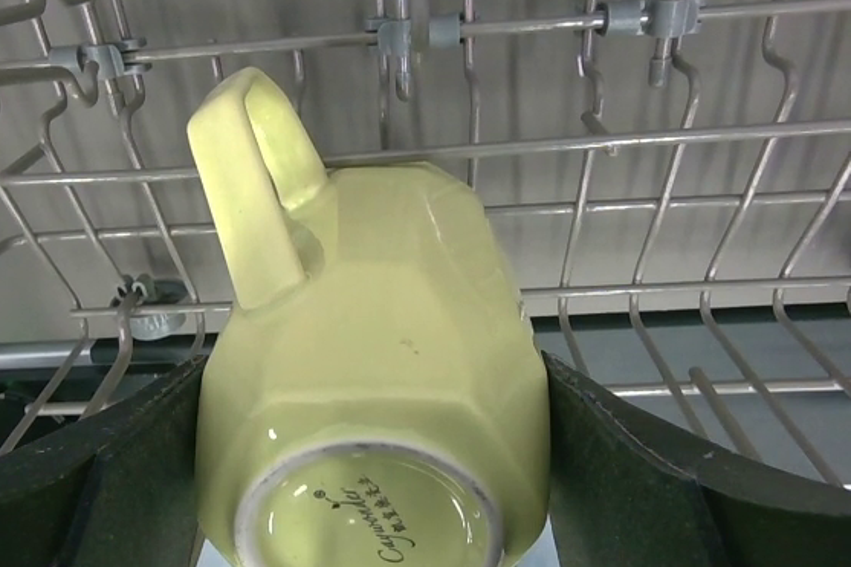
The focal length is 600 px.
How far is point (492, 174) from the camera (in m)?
0.254
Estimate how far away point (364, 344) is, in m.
0.113
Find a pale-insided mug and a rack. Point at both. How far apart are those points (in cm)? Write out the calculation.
Pale-insided mug: pixel (373, 436), depth ~ 10.1 cm
Rack: pixel (95, 71), depth ~ 18.5 cm
Difference in the image plane ~ 12.7 cm
Depth difference = 18.5 - 10.1 = 8.4 cm
Total distance = sqrt(difference in the image plane**2 + depth difference**2) = sqrt(12.7**2 + 8.4**2) = 15.2 cm
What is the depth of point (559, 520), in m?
0.129
